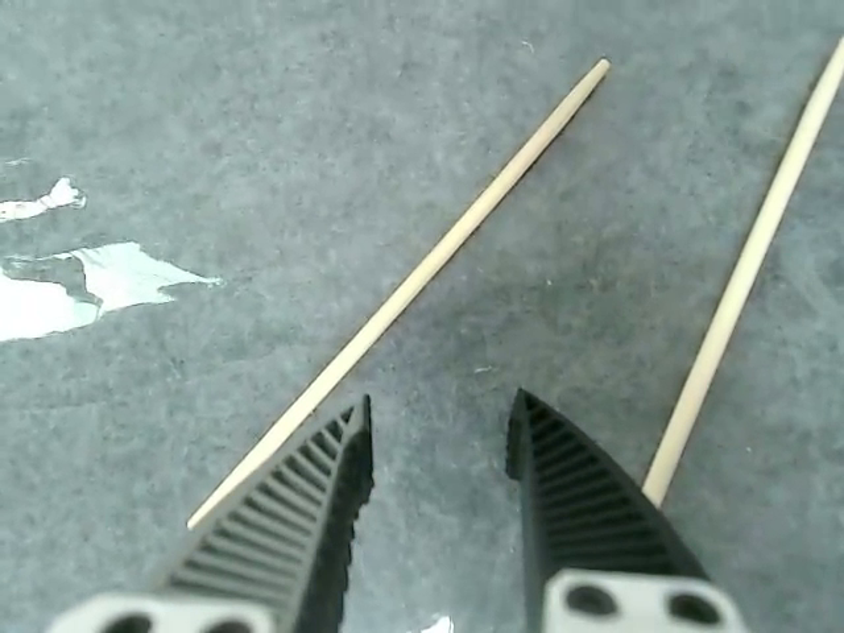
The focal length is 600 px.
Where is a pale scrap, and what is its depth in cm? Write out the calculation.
Location: (120, 277)
Opposite edges: (132, 242), (144, 302)
Span in pixels = √((144 − 132)² + (302 − 242)²) = 61 px
True span ≈ 1.7 cm
Depth = focal length × true span ÷ span in pixels = 600 × 1.7 ÷ 61 = 16.7 cm
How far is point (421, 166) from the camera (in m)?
0.16
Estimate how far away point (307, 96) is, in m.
0.16
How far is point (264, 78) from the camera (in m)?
0.16
